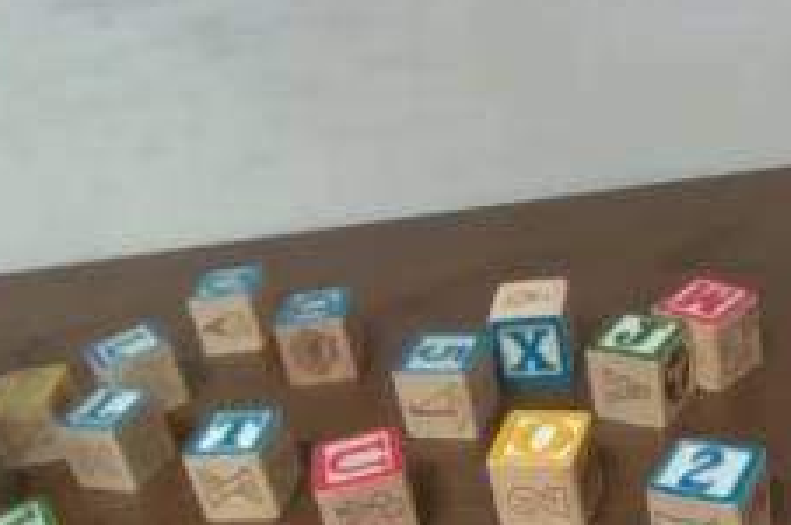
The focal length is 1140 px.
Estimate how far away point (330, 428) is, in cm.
46.1
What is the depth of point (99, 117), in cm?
61.8
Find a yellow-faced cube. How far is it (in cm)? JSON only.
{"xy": [36, 390], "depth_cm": 47.3}
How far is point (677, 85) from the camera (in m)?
0.585
